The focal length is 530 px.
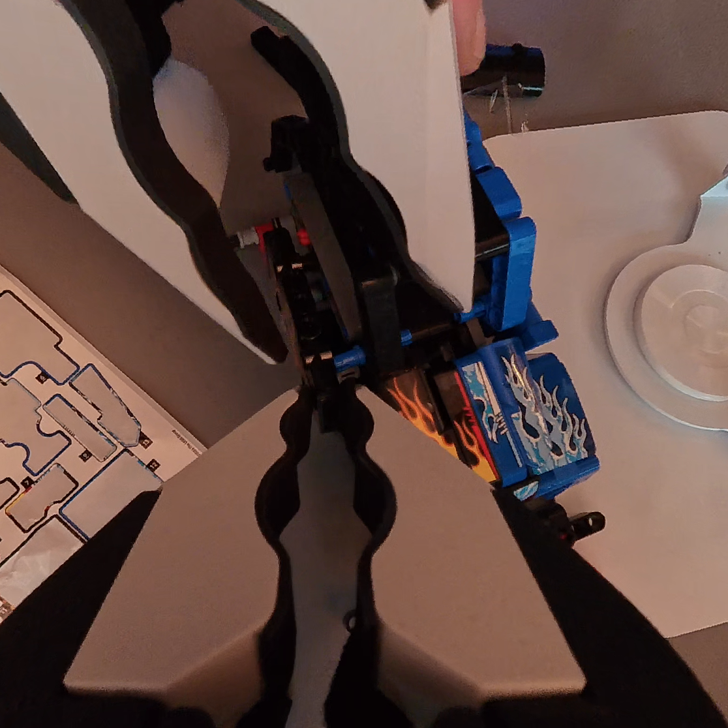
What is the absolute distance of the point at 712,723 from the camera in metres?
0.057

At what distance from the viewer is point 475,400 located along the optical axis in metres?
0.152

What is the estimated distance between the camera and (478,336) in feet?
0.526

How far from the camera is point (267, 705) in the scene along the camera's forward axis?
0.163m

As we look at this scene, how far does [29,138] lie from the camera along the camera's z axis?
0.115m

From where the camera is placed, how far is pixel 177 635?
0.206ft

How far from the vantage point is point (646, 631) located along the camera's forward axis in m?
0.069

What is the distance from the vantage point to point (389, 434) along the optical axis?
111 millimetres

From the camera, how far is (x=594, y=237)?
0.258 metres

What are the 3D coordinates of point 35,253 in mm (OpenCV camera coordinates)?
(-135, -43, 215)

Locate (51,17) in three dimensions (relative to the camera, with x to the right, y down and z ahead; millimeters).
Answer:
(-56, -60, 100)

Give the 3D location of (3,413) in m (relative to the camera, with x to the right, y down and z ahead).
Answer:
(-0.137, 0.020, 0.188)
